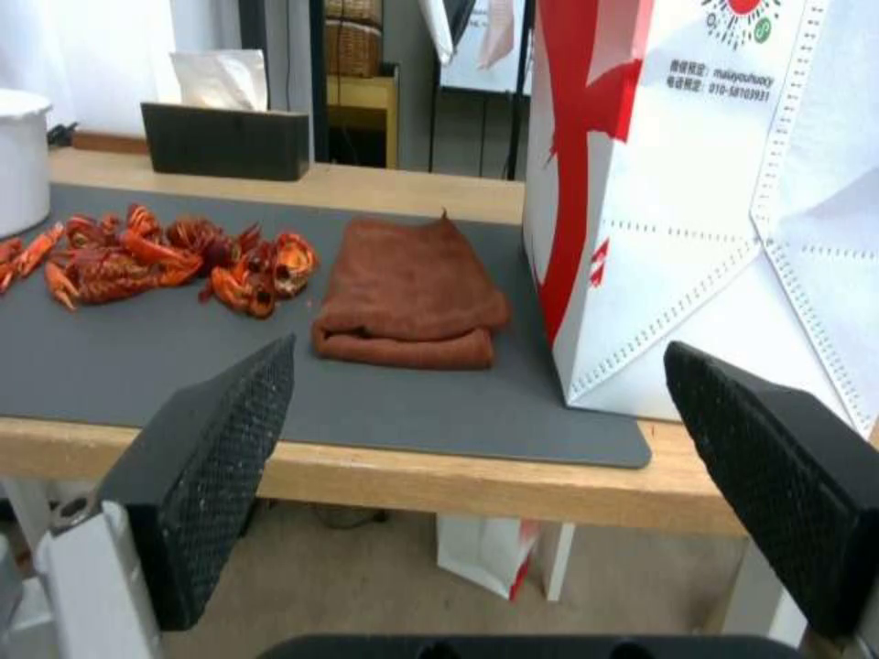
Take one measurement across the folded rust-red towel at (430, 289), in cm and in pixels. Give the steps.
Actual size ≈ 15.5 cm
Edges: (329, 280), (506, 296)
Apparent size = √((506 − 329)² + (296 − 280)²) = 178 px
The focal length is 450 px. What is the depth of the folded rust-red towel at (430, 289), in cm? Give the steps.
Distance from the camera = focal length × actual size ÷ apparent size = 450 × 15.5 ÷ 178 = 39.2 cm
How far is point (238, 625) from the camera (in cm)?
102.1
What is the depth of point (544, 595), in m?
1.103
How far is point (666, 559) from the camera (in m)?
1.187
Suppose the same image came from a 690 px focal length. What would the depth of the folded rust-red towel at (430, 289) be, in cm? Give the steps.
Distance from the camera = focal length × actual size ÷ apparent size = 690 × 15.5 ÷ 178 = 60.1 cm
